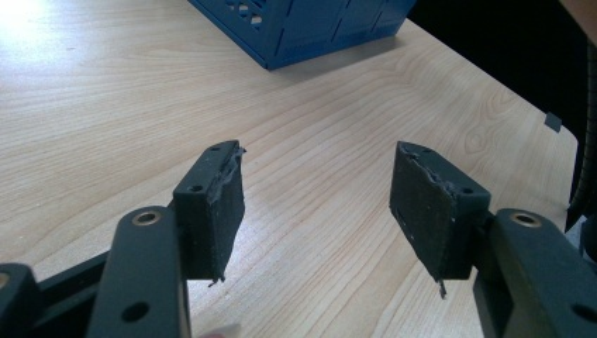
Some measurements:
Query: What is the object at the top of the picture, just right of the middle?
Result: It looks like a blue plastic basket or crate with holes in its sides.
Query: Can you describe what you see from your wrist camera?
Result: My two dark gripper jaws are open over a light wood-grain tabletop, with nothing between them. A blue container with openings in its sides is partly visible at the top edge. Beyond the table's edge on the right, it is mostly dark.
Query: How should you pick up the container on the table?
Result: Raise your open jaws above its rim, lower one on either side of a single wall, then close gently and lift slowly so it doesn't tip.
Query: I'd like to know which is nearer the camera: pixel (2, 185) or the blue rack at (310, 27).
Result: pixel (2, 185)
